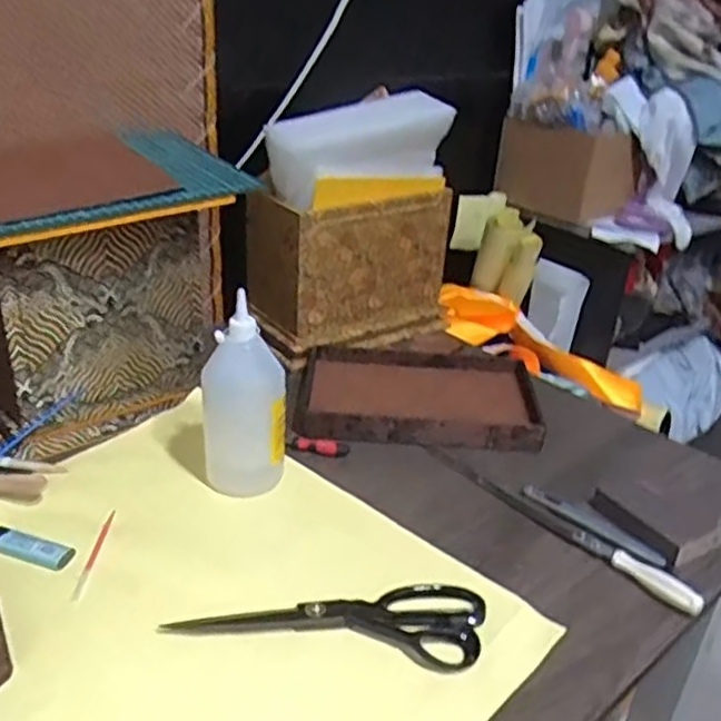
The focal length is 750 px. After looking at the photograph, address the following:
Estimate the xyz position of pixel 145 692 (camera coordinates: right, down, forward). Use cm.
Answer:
(-15.4, 23.7, 53.7)

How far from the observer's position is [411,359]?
93.1cm

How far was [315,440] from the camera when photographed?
794mm

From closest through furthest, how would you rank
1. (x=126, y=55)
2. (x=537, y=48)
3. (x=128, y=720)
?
(x=128, y=720) < (x=126, y=55) < (x=537, y=48)

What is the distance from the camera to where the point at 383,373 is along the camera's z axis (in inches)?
37.05

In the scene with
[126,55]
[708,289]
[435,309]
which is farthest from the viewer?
[708,289]

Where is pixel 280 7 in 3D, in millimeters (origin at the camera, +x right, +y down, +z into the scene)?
(-166, -736, 1566)

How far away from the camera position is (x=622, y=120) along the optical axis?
1.241 m

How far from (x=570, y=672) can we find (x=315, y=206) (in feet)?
1.822

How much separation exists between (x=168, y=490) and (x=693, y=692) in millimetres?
1063

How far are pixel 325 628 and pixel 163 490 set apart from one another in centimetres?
23.1

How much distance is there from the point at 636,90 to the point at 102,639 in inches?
44.49

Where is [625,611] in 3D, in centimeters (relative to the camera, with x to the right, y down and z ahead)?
(21.6, 20.5, 61.3)

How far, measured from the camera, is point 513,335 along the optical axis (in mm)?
1263

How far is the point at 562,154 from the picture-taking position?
1.186m

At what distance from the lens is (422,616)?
59.4cm

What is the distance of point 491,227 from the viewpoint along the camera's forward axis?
4.100 feet

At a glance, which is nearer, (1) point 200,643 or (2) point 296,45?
(1) point 200,643

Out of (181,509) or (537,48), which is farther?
(537,48)

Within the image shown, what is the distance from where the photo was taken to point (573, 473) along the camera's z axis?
80.6 cm

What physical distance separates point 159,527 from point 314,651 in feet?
0.640

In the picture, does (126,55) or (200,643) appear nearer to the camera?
(200,643)

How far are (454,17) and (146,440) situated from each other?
983mm
